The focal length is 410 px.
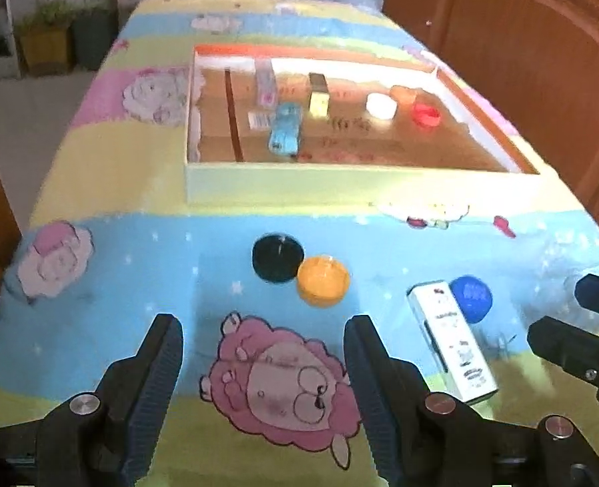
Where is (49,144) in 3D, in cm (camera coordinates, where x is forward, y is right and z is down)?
(115.8, -82.8, -32.2)

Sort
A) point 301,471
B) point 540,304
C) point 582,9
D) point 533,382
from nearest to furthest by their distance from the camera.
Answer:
point 301,471 < point 533,382 < point 540,304 < point 582,9

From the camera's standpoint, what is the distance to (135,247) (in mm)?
238

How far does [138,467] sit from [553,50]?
766mm

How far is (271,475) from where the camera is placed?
16.3 cm

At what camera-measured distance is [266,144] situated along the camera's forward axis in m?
0.325

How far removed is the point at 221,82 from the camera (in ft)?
1.329

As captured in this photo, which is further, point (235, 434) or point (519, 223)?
point (519, 223)

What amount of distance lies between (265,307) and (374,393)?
0.140 metres

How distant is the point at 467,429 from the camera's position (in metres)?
0.072

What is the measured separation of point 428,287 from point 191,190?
6.36 inches

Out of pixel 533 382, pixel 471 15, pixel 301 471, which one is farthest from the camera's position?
pixel 471 15

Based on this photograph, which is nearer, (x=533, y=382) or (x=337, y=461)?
(x=337, y=461)

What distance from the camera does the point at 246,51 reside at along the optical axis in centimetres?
41.3

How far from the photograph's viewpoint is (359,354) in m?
0.106

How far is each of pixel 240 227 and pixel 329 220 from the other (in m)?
0.062

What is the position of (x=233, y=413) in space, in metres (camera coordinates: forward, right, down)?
(0.181, -0.030, 0.080)

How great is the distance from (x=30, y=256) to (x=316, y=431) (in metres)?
0.195

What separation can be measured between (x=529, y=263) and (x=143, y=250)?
27.9 cm

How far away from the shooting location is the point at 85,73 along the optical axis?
150.8 cm

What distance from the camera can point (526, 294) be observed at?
0.862 ft

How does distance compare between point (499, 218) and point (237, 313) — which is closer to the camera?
point (237, 313)

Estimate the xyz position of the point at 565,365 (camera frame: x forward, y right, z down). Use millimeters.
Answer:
(143, 113, 53)
